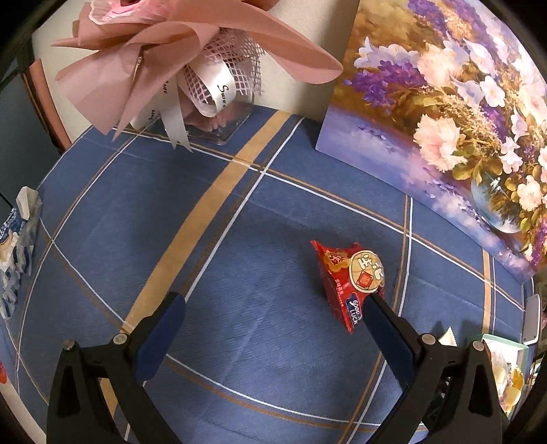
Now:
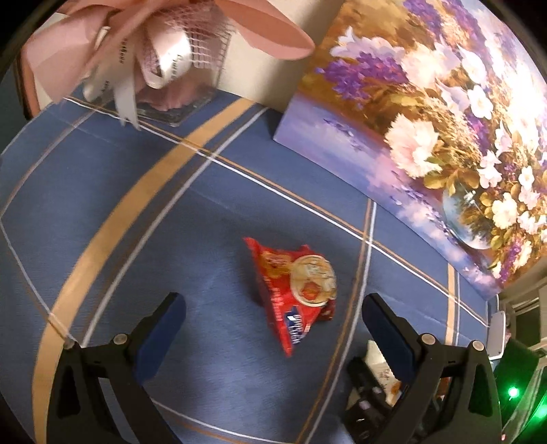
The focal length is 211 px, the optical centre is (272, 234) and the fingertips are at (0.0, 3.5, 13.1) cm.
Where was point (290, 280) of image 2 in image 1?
[348, 272]
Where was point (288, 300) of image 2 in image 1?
[348, 289]
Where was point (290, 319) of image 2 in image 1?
[351, 304]
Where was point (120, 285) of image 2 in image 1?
[196, 291]
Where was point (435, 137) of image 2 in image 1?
[457, 132]
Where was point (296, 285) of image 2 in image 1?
[353, 276]
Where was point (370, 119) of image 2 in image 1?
[398, 122]
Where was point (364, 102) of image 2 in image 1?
[391, 107]
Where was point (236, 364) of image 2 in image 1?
[304, 349]
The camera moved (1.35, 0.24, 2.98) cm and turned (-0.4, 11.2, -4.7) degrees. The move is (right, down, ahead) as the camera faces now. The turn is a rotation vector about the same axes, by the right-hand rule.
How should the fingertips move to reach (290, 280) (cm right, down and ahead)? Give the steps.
Same point in image 1: (348, 272)
Lens distortion: too large to triangulate
Depth by eye ≈ 12.2 cm
Right of the camera = (x − centre x) × depth / focal length = (290 − 272) × 12.2 / 211 = 1.0 cm
Down from the camera = (y − centre y) × depth / focal length = (280 − 234) × 12.2 / 211 = 2.7 cm
Offset = (right, down, depth) − fingertips = (1.0, 2.7, 12.2) − (0.0, 3.5, 13.1) = (1.0, -0.8, -0.9) cm
Between the fingers? yes
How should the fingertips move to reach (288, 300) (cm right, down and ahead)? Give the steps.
Same point in image 1: (348, 289)
Lens distortion: too large to triangulate
Depth by eye ≈ 11.9 cm
Right of the camera ≈ 0.9 cm
Down from the camera ≈ 3.9 cm
Offset = (right, down, depth) − fingertips = (0.9, 3.9, 11.9) − (0.0, 3.5, 13.1) = (0.9, 0.4, -1.2) cm
Between the fingers? yes
